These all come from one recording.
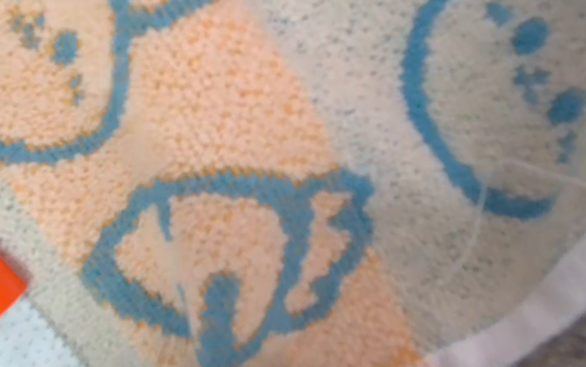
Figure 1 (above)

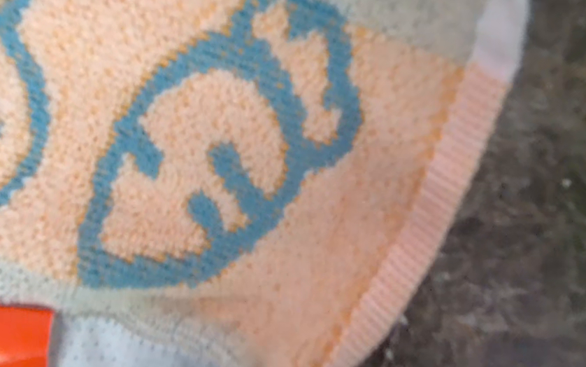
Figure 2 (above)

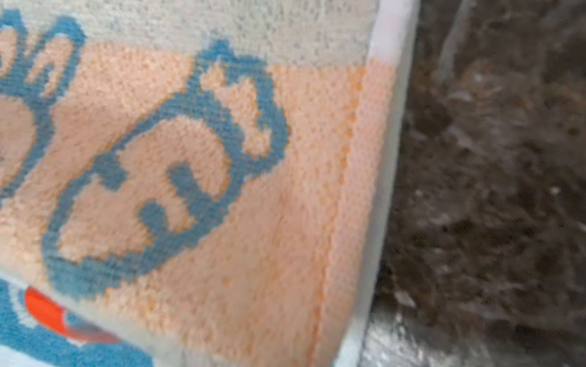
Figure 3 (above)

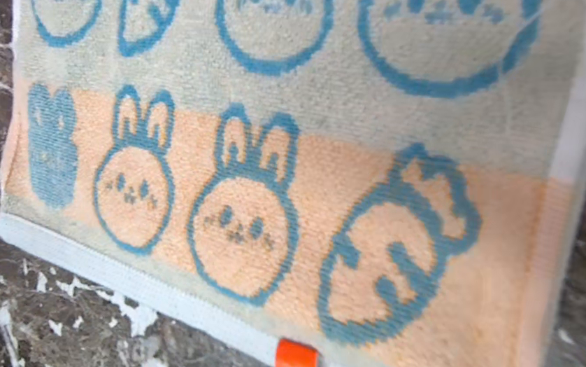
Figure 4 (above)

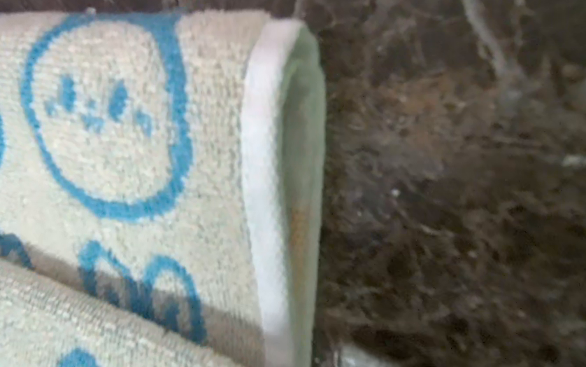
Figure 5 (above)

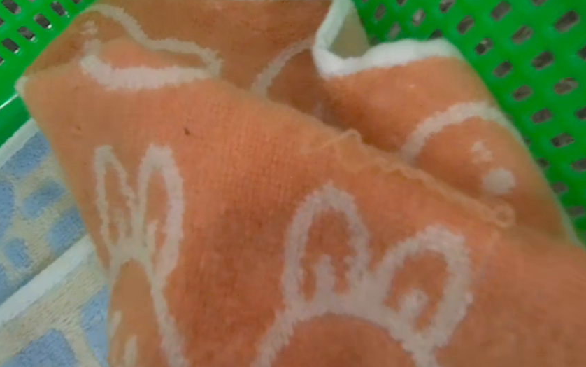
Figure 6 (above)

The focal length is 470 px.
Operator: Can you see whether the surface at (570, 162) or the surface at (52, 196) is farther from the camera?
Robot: My answer is the surface at (52, 196).
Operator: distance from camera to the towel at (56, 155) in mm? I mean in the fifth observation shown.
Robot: That's 110 millimeters.
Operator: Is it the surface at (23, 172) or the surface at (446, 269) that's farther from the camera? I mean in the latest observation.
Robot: The surface at (23, 172) is farther.
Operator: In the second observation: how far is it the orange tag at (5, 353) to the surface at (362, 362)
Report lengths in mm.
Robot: Just about 69 millimeters.
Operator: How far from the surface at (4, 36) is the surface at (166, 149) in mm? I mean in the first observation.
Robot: My estimate is 34 millimeters.
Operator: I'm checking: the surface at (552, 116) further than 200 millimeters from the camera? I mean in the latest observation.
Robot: no
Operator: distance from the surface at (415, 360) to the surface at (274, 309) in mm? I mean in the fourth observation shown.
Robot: Approximately 52 millimeters.
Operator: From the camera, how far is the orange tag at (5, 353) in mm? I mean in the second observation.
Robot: Estimated at 85 millimeters.
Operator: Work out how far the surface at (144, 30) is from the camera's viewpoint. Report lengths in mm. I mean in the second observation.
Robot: Depth: 80 millimeters.
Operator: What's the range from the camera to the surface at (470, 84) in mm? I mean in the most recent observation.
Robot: It's about 113 millimeters away.
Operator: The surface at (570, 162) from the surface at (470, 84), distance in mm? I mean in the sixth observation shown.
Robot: Roughly 35 millimeters in a straight line.
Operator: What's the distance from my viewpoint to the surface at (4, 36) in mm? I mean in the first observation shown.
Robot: Close to 77 millimeters.
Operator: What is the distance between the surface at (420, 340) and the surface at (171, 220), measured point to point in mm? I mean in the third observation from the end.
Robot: That's roughly 107 millimeters.
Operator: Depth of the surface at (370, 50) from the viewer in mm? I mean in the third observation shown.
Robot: It's about 103 millimeters away.
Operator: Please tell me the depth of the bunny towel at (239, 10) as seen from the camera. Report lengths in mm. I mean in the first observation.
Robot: It's about 80 millimeters away.
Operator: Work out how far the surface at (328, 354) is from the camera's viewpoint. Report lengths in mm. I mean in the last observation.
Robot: Roughly 91 millimeters from the viewpoint.
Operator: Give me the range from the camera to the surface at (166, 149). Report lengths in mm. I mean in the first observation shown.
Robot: The depth is 83 millimeters.
